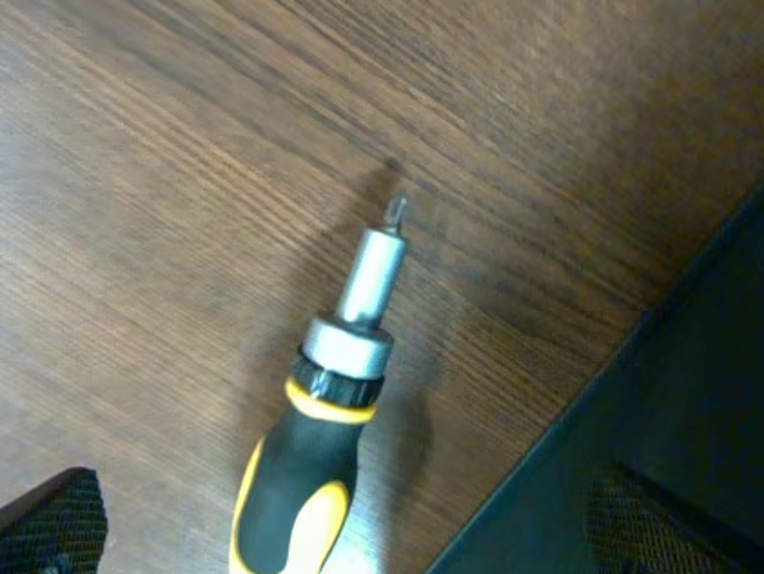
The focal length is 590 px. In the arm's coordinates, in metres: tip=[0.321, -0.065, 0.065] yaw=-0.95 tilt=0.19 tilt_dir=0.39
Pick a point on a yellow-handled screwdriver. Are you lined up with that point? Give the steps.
Yellow-handled screwdriver: at (294, 500)
Where the gripper would land: (336, 369)
Error right in the image ≈ -0.010 m
Error up in the image ≈ -0.033 m
Image right, in the arm's axes = (cos(yaw), sin(yaw)) = (cos(-0.95), sin(-0.95)) = (0.582, -0.813)
Image up, in the arm's axes = (-sin(yaw), cos(yaw)) = (0.813, 0.582)
Move = error right · image right + error up · image up = -0.010 · (0.582, -0.813) + (-0.033) · (0.813, 0.582) = (-0.033, -0.011) m
New position = tip + move = (0.321, -0.065) + (-0.033, -0.011) = (0.288, -0.076) m
Length of the move = √((-0.033)² + (-0.011)²) = 0.035 m
Lined up (within 0.02 m)? 0.035 ≥ 0.02, so no
